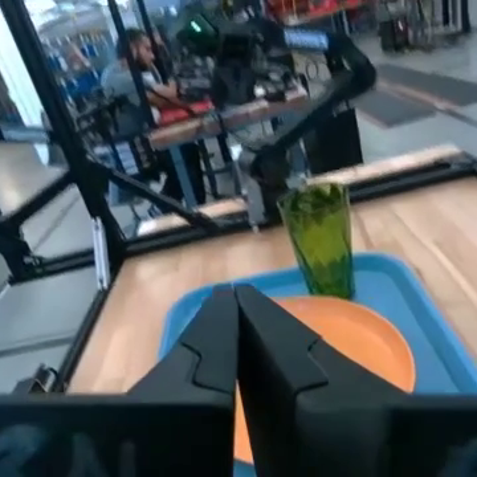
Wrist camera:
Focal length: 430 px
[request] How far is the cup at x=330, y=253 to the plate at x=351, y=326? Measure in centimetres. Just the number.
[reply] 9.5
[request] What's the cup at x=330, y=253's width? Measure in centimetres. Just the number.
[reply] 7.3
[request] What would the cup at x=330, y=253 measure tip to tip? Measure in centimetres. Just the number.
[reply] 15.1
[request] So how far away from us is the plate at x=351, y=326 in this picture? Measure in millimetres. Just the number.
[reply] 526
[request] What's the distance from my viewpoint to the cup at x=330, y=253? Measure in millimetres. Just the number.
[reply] 557
